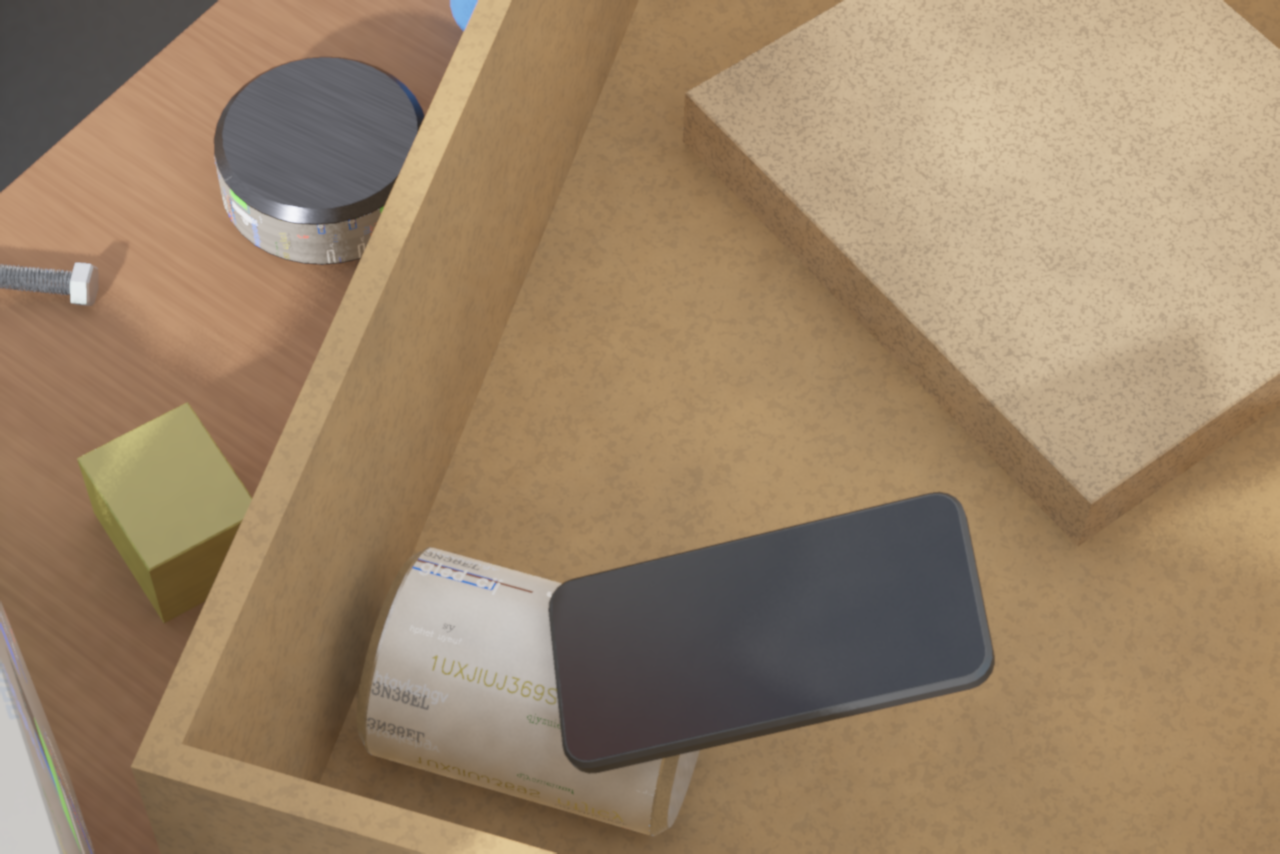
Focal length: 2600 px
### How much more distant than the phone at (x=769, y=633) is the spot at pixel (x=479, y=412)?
Around 6.5 inches

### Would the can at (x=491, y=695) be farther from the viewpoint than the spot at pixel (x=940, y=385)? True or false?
False

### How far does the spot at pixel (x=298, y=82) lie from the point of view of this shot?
Around 41.1 inches

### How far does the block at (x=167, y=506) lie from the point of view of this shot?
Around 36.7 inches

